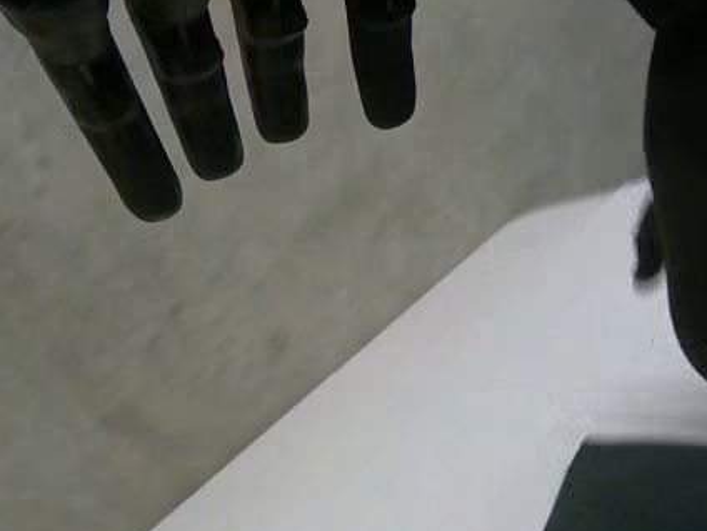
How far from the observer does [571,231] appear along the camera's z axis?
2.562 ft

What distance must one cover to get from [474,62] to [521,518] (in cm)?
74.8

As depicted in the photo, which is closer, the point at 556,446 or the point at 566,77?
the point at 556,446

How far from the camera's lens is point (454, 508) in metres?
0.417

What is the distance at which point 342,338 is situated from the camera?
803 mm

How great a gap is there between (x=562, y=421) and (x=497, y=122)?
636mm

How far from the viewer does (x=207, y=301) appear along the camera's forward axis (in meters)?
0.717

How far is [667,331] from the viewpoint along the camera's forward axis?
0.472 metres

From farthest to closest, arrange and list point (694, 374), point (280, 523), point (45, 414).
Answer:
point (45, 414) > point (280, 523) > point (694, 374)

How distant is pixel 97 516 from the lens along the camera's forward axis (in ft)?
2.075

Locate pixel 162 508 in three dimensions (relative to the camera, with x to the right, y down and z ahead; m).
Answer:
(-0.196, 0.250, 0.665)

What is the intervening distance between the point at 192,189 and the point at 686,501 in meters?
0.568

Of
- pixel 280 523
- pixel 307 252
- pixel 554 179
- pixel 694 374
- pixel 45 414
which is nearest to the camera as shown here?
pixel 694 374

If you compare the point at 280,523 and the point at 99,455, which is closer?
the point at 280,523

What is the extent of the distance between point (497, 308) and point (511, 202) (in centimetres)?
33.8

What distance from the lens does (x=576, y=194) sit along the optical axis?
1074 mm

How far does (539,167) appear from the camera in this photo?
1.029 m

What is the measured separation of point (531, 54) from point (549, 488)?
0.822 meters

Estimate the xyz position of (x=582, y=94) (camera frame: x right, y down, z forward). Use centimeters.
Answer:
(38.7, -28.8, 110.7)

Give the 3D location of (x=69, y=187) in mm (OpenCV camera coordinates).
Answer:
(-275, -74, 655)

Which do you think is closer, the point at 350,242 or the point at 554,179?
the point at 350,242

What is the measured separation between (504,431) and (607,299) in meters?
0.180

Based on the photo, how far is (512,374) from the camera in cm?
53.8
